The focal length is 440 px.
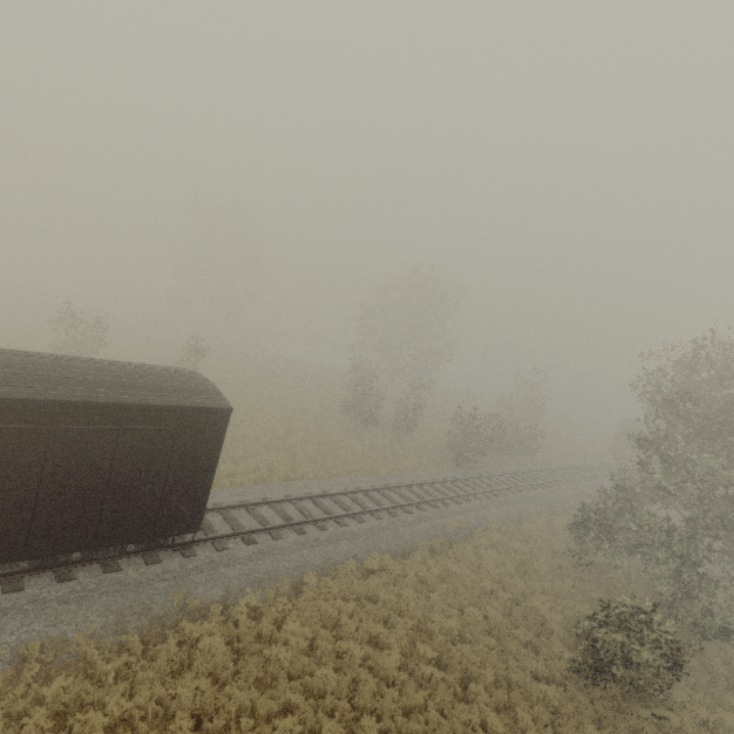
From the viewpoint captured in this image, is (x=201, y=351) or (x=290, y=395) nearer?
(x=201, y=351)

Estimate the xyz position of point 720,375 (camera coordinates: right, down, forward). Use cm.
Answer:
(1418, 36, 1852)

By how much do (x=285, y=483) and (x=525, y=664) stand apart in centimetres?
1102

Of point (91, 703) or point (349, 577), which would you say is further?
point (349, 577)

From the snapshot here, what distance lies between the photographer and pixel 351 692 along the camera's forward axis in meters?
10.8

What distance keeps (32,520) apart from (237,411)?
1841cm

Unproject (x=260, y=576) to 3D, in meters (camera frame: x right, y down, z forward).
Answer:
(-3.19, 6.23, 12.96)

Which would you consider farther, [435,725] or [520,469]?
[520,469]

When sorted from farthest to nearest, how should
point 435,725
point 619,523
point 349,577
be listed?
1. point 619,523
2. point 349,577
3. point 435,725

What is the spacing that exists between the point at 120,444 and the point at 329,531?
29.5ft

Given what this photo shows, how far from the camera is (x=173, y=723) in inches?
325

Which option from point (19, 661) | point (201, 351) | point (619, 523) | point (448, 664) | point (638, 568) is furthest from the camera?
point (201, 351)

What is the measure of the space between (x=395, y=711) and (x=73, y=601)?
8.02 m

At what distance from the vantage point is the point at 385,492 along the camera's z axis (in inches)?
840

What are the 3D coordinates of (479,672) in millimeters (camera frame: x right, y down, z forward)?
(3060, 8449, 12414)

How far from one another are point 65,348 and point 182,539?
18.6 meters

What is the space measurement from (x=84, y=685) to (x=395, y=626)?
842 cm

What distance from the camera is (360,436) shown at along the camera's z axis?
3005 cm

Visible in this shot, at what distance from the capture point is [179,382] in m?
11.4

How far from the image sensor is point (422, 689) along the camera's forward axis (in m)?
11.6
